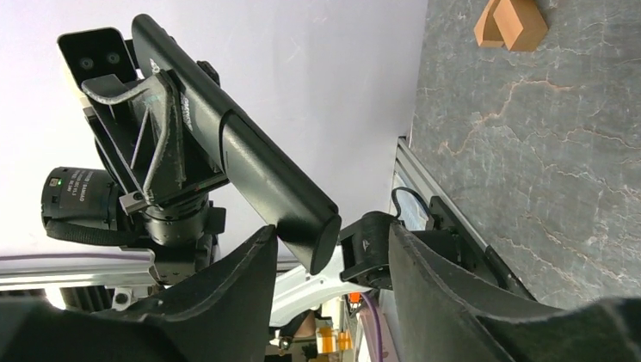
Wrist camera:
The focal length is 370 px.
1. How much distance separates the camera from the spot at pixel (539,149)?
Around 32.0 centimeters.
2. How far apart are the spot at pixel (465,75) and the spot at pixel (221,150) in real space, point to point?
Approximately 38.5 centimeters.
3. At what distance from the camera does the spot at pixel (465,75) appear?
Depth: 45.5 centimeters.
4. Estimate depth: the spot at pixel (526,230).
Around 33.9 centimeters.
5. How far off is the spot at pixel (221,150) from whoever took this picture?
Roughly 16.4 centimeters from the viewpoint.
